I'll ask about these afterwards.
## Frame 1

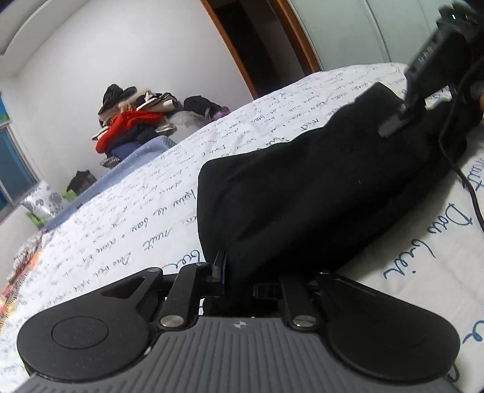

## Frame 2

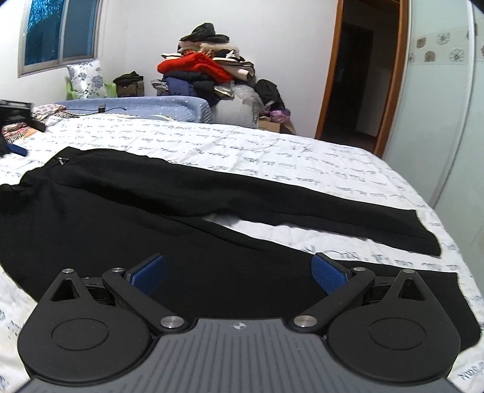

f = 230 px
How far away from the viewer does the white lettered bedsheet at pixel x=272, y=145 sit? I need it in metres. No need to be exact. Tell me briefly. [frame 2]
0.6 m from the camera.

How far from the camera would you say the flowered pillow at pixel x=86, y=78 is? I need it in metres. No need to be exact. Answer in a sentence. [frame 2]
It's roughly 1.7 m from the lens.

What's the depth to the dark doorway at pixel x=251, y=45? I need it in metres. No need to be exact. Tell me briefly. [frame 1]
Roughly 3.0 m.

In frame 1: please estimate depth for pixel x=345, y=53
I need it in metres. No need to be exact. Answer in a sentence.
I'd estimate 0.9 m.

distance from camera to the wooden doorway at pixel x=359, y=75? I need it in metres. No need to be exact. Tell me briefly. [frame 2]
About 2.7 m from the camera.

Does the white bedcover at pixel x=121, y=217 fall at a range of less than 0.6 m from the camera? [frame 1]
yep

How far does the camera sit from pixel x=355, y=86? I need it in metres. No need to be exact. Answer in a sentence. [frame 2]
The depth is 2.8 m.

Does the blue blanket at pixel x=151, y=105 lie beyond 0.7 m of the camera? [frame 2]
yep

